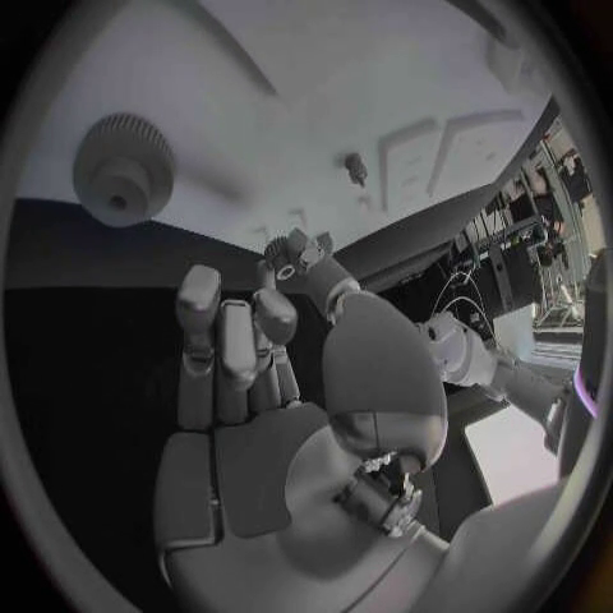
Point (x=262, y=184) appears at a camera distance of 11.4 centimeters.
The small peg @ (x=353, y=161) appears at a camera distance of 10.8 centimeters.
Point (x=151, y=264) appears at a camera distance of 14.4 centimeters.
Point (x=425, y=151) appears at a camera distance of 10.3 centimeters.
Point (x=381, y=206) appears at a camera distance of 18.9 centimeters.
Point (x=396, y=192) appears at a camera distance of 15.9 centimeters.
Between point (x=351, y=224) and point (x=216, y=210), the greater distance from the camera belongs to point (x=351, y=224).
